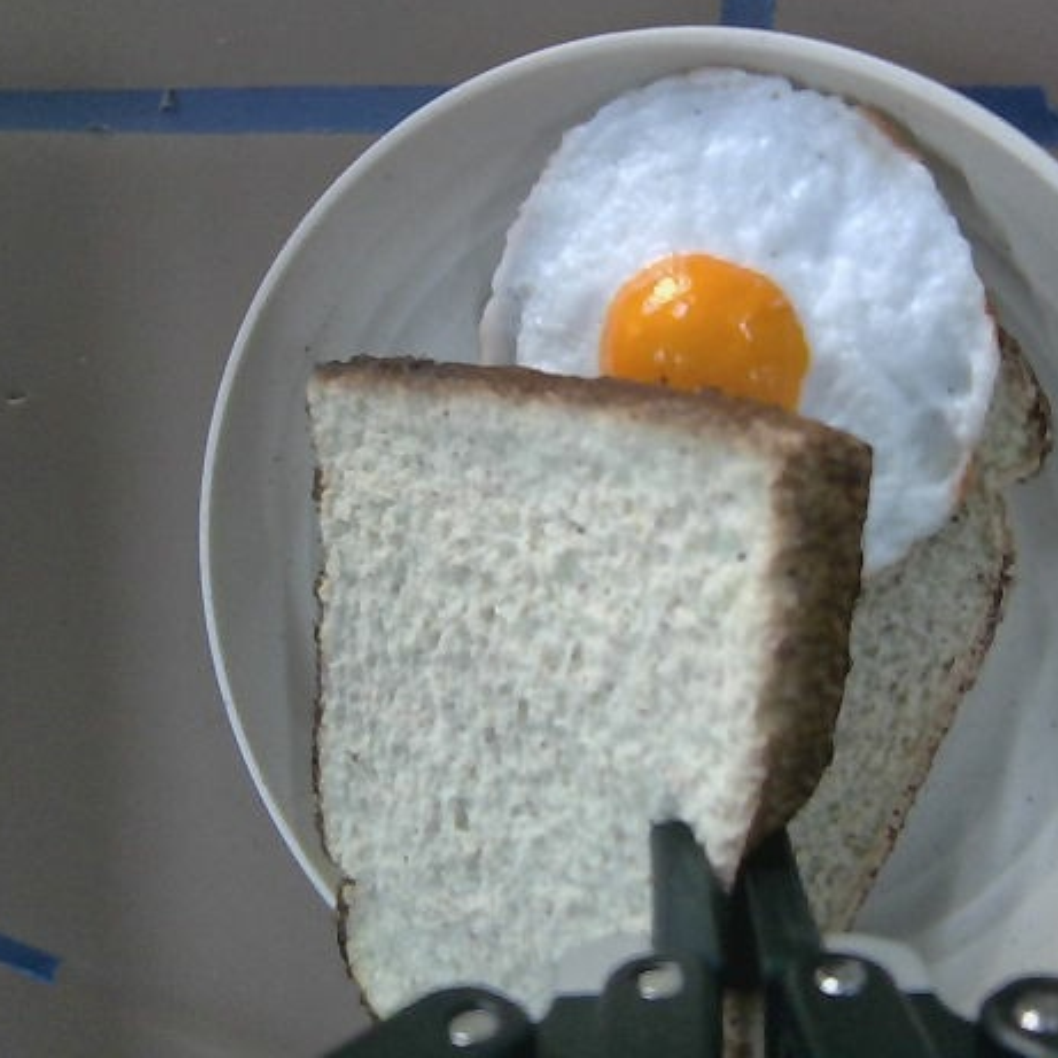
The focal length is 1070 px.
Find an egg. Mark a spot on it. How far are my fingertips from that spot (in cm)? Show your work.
Where the fingertips would meet: pixel (718, 891), depth ≈ 16.0 cm
Egg: pixel (705, 327), depth ≈ 17.3 cm
Ahead = object depth − fingertip depth = 17.3 − 16.0 = 1.3 cm
Right of the fingertips ≈ -0.1 cm
Down from the fingertips ≈ -8.7 cm
Total distance = √(ahead² + right² + down²) = √(1.3² + (-0.1)² + (-8.7)²) = 8.8 cm
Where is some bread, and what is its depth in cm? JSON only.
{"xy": [565, 694], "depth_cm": 17.0}
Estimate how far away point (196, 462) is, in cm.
26.1
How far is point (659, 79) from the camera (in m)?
0.18
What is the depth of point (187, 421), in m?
0.26
